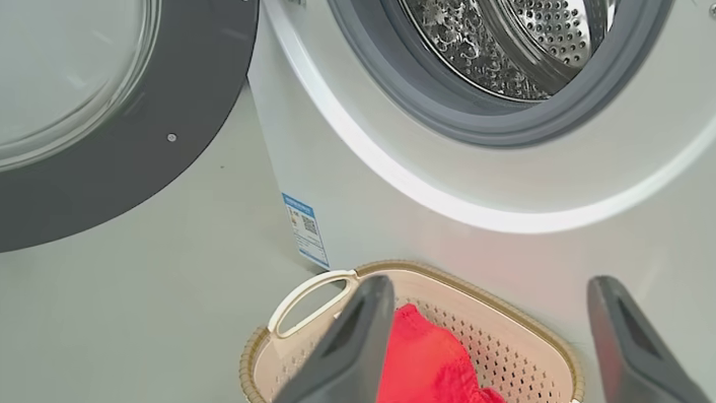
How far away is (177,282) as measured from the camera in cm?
78.2

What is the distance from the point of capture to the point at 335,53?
513mm

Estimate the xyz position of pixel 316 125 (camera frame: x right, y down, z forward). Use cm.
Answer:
(-4.0, -7.7, 55.3)

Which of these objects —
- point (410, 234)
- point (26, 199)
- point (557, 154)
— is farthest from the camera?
point (410, 234)

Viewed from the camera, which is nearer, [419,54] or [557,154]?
[557,154]

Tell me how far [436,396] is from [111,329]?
18.95 inches

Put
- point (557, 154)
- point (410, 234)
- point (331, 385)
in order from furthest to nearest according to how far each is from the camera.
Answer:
point (410, 234) > point (557, 154) > point (331, 385)

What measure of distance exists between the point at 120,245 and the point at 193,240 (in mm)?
111

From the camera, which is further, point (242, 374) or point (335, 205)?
point (335, 205)

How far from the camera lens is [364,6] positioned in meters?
0.497

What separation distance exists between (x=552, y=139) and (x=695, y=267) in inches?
5.71

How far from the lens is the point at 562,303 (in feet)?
1.355

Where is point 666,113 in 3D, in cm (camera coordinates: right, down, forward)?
(20.0, -6.1, 30.3)

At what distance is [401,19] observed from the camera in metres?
0.521

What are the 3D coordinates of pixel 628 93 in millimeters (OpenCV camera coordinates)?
(181, -76, 321)

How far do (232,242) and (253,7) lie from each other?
438mm

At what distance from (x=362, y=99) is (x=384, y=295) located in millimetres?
426

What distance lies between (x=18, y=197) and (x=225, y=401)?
28.6 centimetres

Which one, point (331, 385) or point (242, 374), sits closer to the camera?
point (331, 385)

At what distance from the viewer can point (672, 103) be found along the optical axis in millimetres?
298

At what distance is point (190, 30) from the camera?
479mm

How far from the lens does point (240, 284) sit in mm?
761

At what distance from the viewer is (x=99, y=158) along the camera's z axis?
1.541 feet
